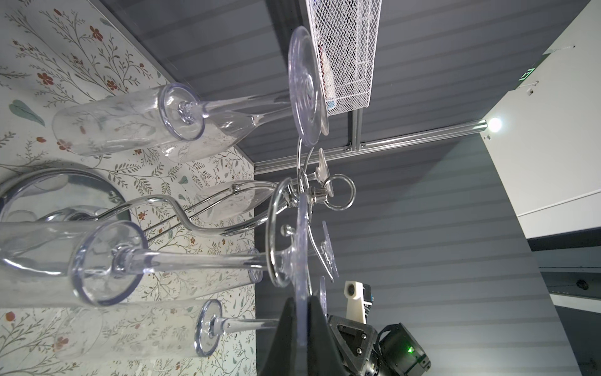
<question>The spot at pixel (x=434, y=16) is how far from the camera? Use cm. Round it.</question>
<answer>Somewhere near 45 cm.</answer>
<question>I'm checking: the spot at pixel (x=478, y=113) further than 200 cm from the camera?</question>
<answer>no</answer>
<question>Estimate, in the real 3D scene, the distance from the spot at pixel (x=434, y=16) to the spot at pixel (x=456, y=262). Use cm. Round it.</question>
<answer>Around 68 cm, point to point.</answer>
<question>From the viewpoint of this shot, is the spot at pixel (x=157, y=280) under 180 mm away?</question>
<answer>no</answer>
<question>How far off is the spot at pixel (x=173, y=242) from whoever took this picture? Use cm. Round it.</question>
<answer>It's roughly 44 cm from the lens.</answer>
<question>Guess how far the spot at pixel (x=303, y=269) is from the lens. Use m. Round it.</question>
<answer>Looks like 0.09 m.</answer>
